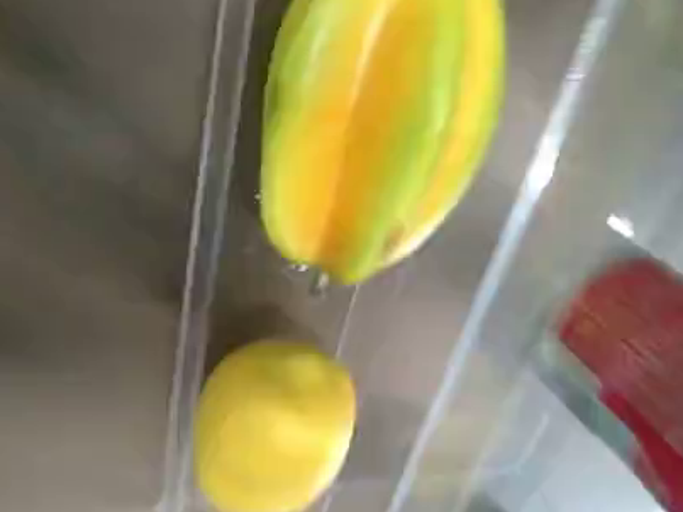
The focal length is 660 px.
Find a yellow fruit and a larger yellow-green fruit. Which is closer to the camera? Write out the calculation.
Yellow fruit: at (273, 428), depth ≈ 24.7 cm
Larger yellow-green fruit: at (382, 99), depth ≈ 17.4 cm
Compare the depths: 17.4 < 24.7
Closer to the camera: larger yellow-green fruit
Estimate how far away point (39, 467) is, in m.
0.290
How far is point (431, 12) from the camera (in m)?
0.166
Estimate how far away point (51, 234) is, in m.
0.228
